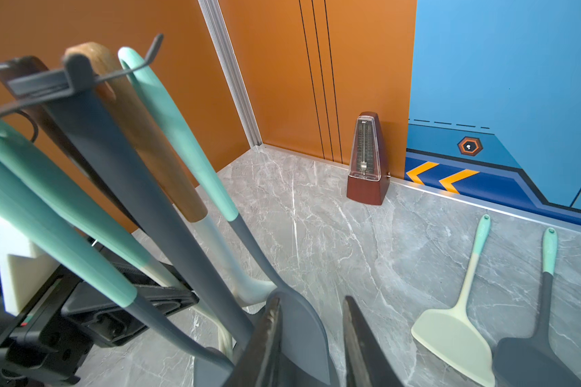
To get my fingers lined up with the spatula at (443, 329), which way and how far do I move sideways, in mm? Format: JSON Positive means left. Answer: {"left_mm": -190}
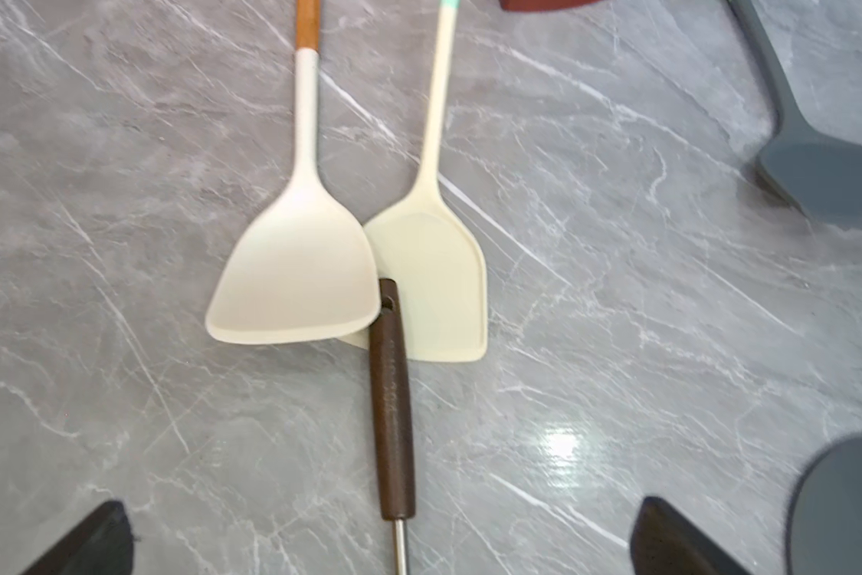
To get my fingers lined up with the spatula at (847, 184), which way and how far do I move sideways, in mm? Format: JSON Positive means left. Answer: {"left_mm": -273}
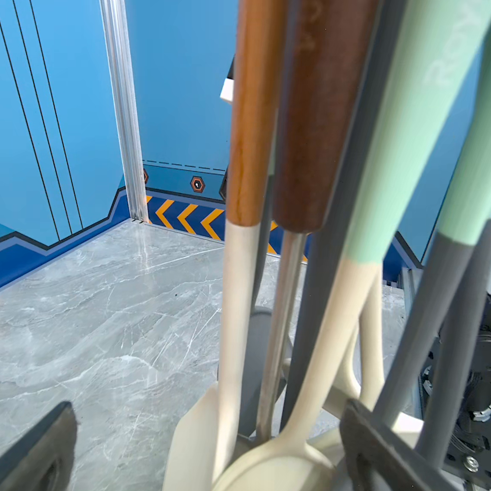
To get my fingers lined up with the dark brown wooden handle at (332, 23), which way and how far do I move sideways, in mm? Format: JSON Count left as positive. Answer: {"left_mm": -27}
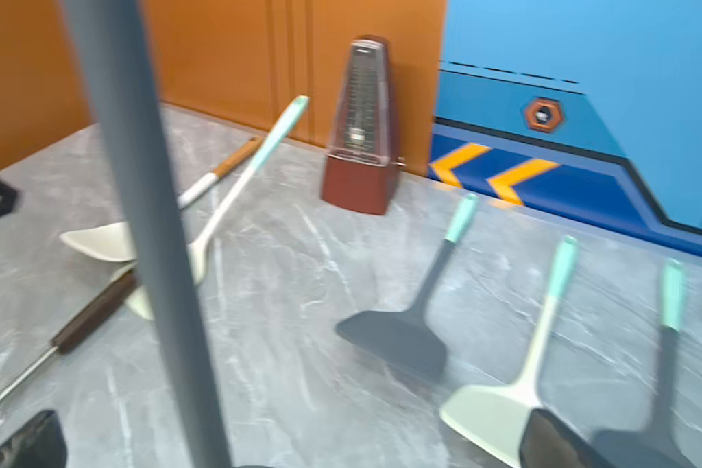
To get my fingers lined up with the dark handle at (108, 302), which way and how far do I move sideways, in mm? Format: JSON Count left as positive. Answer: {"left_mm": 195}
